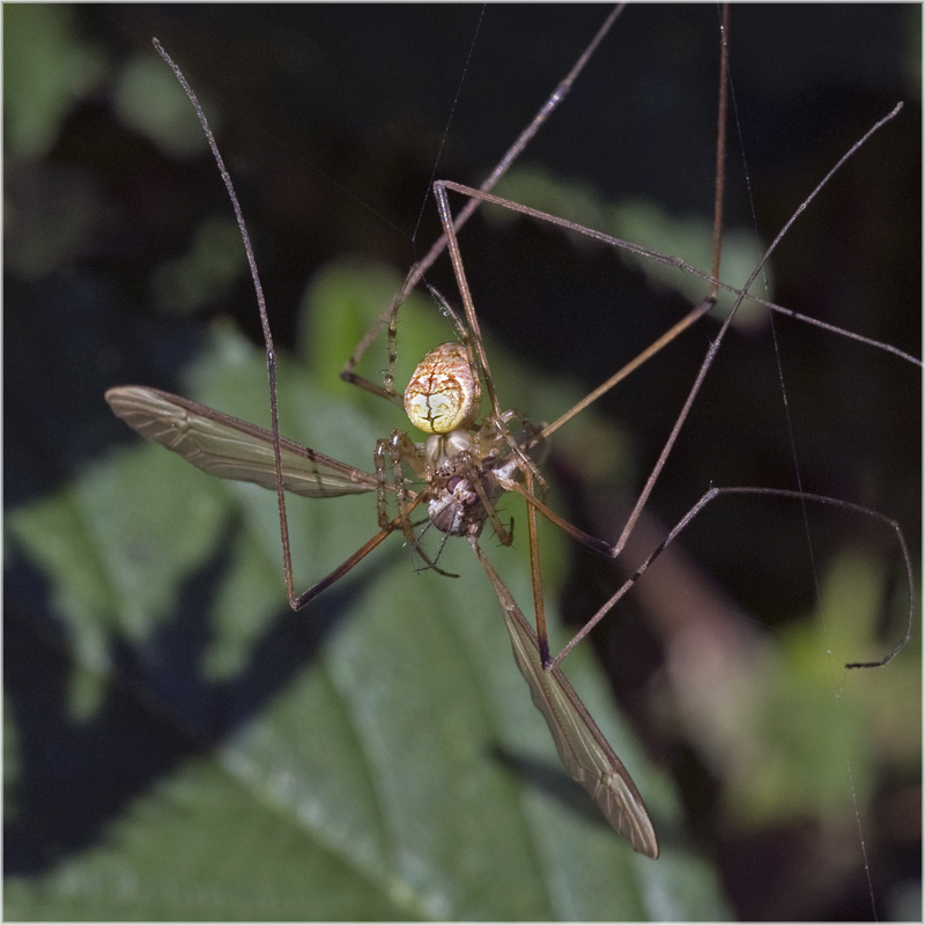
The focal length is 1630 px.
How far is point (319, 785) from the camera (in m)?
0.092
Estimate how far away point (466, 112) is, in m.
0.097
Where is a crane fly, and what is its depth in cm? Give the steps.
Location: (448, 471)
Edge pixels: (158, 49), (656, 852)
Size in the image = √((656 - 158)² + (852 - 49)²) = 945 px
Real size ≈ 4.6 cm
Distance = focal length · real size / size in the image = 1630 · 4.6 / 945 = 7.9 cm
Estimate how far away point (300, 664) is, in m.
0.095
